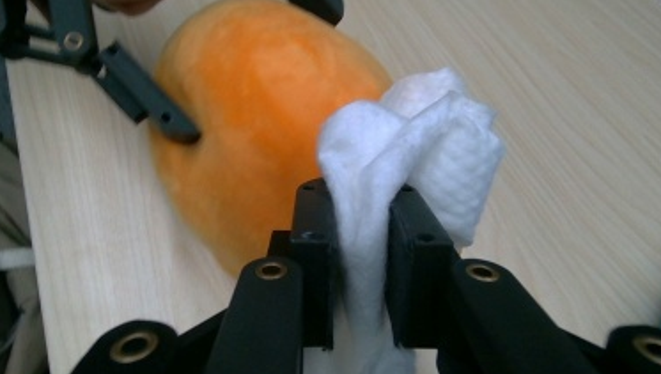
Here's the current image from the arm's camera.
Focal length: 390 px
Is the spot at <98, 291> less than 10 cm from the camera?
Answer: no
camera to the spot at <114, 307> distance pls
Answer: Around 19.1 cm.
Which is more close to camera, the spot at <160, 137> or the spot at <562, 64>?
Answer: I'd say the spot at <160, 137>.
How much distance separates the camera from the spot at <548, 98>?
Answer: I'd say 31.6 cm.
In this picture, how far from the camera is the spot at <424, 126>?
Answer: I'd estimate 9.2 cm.
